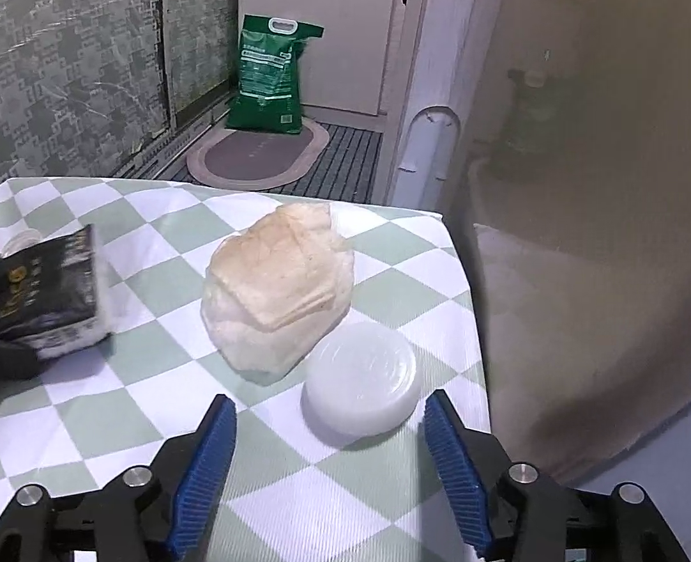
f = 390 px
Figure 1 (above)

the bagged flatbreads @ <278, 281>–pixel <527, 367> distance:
9.3 cm.
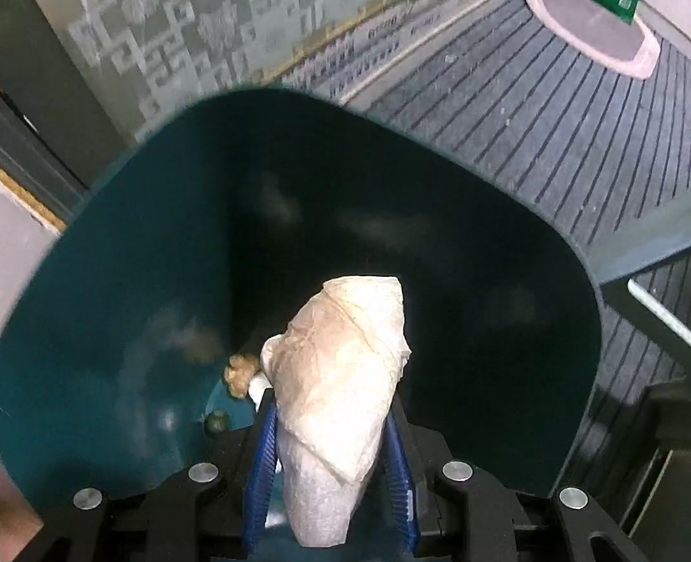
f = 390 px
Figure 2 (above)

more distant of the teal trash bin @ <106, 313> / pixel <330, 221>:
Pixel <330, 221>.
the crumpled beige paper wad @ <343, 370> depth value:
10.3 cm.
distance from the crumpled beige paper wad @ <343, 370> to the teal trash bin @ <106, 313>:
15.5 cm.
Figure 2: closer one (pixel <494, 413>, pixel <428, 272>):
Pixel <494, 413>.
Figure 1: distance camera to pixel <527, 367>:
11.3 cm.
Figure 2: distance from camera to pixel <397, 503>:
7.9 cm.
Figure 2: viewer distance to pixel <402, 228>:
21.1 cm.
